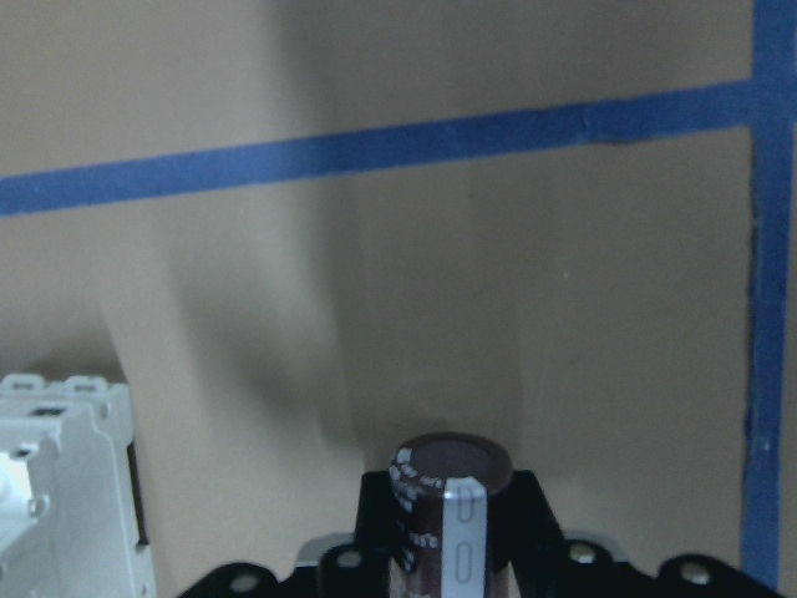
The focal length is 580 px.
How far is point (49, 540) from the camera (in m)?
0.127
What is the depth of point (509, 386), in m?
0.154
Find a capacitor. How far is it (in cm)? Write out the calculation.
Pixel: (450, 479)
Opposite edges: (396, 515), (504, 515)
Span in the image = 504 - 396 = 108 px
True span: about 2.5 cm
Depth = focal length * true span / span in the image = 580 * 2.5 / 108 = 13.4 cm
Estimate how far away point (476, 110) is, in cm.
13.7
